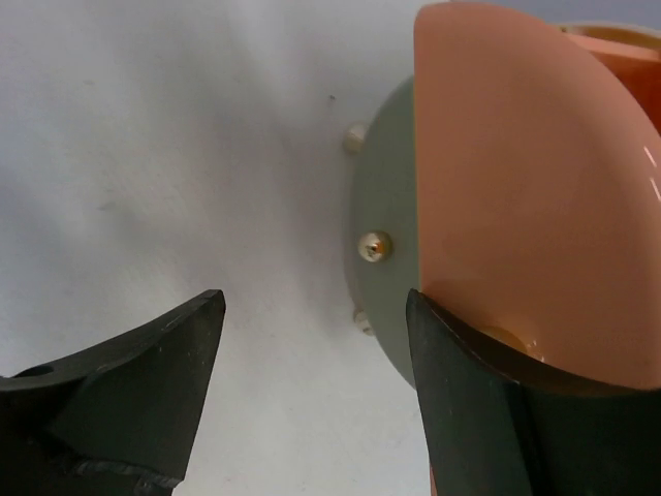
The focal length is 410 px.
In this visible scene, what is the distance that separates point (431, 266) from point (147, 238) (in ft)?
0.634

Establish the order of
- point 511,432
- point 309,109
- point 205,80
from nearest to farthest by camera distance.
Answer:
1. point 511,432
2. point 205,80
3. point 309,109

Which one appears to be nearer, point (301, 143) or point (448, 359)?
point (448, 359)

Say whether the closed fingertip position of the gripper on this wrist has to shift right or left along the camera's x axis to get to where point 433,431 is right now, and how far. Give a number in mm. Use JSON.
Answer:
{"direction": "right", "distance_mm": 35}

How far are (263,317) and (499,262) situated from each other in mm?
224

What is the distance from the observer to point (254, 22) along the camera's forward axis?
0.890 feet

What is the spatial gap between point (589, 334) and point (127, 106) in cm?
25.1

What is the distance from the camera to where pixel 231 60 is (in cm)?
26.6

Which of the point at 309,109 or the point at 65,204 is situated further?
the point at 309,109

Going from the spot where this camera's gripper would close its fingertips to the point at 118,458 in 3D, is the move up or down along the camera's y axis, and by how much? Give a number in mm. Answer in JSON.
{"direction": "down", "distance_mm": 23}

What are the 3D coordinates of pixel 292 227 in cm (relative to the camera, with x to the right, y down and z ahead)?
(-2.9, -2.0, 30.9)

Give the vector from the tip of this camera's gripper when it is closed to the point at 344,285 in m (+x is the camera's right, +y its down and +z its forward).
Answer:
(0.018, 0.010, 0.195)

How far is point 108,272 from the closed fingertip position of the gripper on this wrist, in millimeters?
156

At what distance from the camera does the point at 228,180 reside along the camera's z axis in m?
0.275

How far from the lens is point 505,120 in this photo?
0.097 metres

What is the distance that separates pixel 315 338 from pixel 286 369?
0.034m

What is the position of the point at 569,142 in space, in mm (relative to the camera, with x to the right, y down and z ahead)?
(52, -25, 88)

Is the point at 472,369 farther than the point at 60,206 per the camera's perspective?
No

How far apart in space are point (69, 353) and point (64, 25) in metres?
0.181

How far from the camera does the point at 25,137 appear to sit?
0.687 ft

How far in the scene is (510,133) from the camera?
97mm

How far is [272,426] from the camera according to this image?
0.320 m

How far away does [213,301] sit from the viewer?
0.140 m

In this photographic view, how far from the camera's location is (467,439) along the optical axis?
0.085 meters

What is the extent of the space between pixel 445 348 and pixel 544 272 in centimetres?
3.0

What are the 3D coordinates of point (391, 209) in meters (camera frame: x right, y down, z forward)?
(0.041, -0.030, 0.269)

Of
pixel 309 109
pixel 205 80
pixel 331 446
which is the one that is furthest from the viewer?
pixel 331 446
